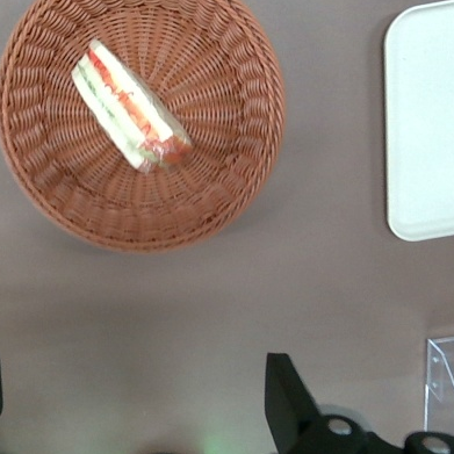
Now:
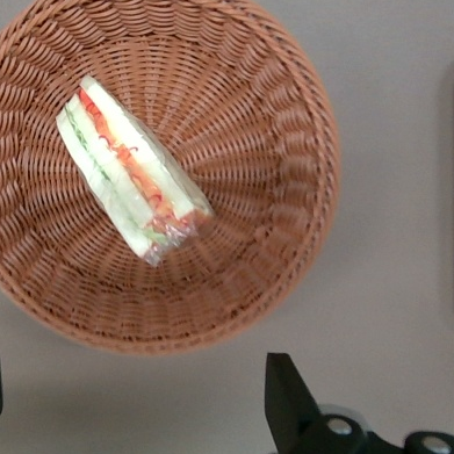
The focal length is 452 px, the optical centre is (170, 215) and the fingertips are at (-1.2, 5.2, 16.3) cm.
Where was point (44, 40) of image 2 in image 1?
[61, 12]
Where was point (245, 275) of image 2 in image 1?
[218, 192]
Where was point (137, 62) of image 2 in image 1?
[132, 27]
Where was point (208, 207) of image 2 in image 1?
[187, 137]
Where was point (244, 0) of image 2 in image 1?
out of view
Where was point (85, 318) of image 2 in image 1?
[97, 226]
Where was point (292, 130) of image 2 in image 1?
[250, 79]
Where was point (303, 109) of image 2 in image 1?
[257, 62]
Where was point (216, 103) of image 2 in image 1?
[193, 59]
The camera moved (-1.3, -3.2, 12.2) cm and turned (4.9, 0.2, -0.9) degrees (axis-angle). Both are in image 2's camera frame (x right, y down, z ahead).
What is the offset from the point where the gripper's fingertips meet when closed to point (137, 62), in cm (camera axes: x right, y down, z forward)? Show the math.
Match in image 1: (132, 27)
Lens distortion: small
Without the rotation = (132, 27) rotated by (-4.9, -0.2, 0.9) degrees = (134, 70)
Shift in y = 70 - 62 = 8 px, too small to triangulate
Estimated depth ~ 35.8 cm
Right of the camera = (x - centre x) * depth / focal length = (137 - 170) * 35.8 / 452 = -2.6 cm
Down from the camera = (y - centre y) * depth / focal length = (62 - 215) * 35.8 / 452 = -12.1 cm
From the fingertips = (right, down, depth) - fingertips = (-2.6, -12.1, 35.8) - (-1.2, 5.2, 16.3) = (-1.4, -17.3, 19.5) cm
Between the fingers? no
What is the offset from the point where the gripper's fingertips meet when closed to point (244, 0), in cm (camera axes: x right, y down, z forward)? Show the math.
Match in image 1: out of view, so can't triangulate
Estimated depth ~ 30.6 cm
Right of the camera = (x - centre x) * depth / focal length = (244 - 170) * 30.6 / 452 = 5.0 cm
Down from the camera = (y - centre y) * depth / focal length = (0 - 215) * 30.6 / 452 = -14.6 cm
From the fingertips = (right, down, depth) - fingertips = (5.0, -14.6, 30.6) - (-1.2, 5.2, 16.3) = (6.2, -19.8, 14.3) cm
Between the fingers? no
